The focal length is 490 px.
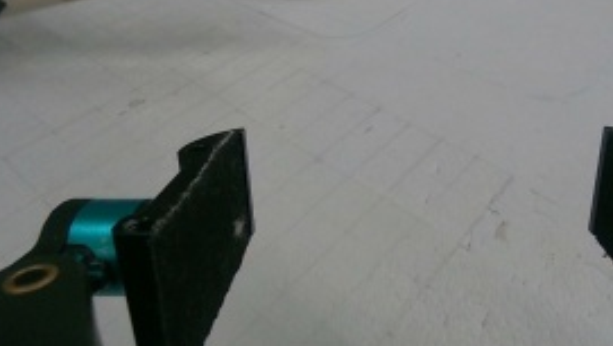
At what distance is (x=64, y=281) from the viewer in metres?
0.066

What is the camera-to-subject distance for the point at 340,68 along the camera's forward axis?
0.283 metres

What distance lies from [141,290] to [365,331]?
0.118 metres

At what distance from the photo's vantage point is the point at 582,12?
31.1cm

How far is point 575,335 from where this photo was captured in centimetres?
16.2

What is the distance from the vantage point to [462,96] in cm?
25.8

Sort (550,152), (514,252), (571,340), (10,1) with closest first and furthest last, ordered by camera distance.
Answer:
(571,340), (514,252), (550,152), (10,1)

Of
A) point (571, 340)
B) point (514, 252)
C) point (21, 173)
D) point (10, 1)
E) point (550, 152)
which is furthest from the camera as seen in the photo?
point (10, 1)

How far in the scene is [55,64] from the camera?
31.1 centimetres

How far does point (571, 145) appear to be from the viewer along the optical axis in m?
0.224

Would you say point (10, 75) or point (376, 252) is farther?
point (10, 75)

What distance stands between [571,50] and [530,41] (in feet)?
0.082

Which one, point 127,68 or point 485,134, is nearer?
point 485,134

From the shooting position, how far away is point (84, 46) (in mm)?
322

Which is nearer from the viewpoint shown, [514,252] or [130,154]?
[514,252]

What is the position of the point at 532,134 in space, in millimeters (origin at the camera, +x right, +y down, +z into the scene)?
(112, -19, 231)

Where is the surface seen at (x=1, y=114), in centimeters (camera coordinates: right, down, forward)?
(-15.9, -3.2, 27.8)

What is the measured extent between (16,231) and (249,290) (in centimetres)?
10.4

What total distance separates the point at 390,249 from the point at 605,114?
14.3 centimetres

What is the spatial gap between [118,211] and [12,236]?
16.3 cm

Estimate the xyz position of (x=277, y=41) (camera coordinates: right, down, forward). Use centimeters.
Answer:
(-1.8, -8.3, 31.0)

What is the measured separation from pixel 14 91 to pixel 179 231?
266mm

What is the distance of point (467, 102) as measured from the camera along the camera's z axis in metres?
0.253
